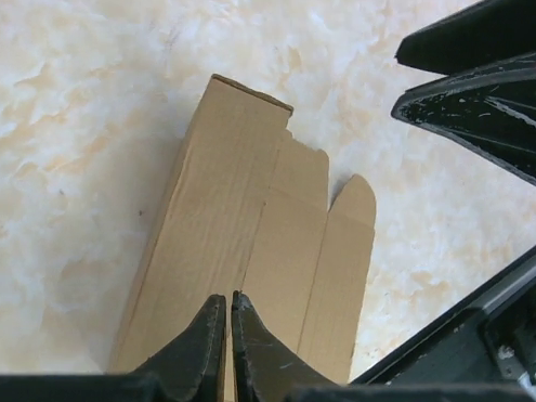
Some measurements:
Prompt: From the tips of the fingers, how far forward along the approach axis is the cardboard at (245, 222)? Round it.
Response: Close to 8 cm.

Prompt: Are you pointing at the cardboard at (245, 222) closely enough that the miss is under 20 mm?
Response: No.

